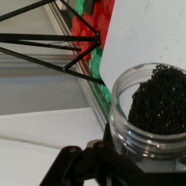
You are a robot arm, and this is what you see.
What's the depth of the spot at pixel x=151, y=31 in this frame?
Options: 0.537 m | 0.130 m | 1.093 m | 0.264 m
0.537 m
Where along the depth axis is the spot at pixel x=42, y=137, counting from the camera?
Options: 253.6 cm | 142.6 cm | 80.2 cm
80.2 cm
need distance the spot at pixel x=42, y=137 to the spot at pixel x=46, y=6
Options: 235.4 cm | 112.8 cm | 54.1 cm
112.8 cm
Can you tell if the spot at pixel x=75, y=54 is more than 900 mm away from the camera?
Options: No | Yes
Yes
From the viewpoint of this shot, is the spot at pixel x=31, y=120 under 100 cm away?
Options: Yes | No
Yes
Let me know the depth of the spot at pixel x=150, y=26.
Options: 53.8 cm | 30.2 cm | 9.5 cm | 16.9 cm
53.8 cm
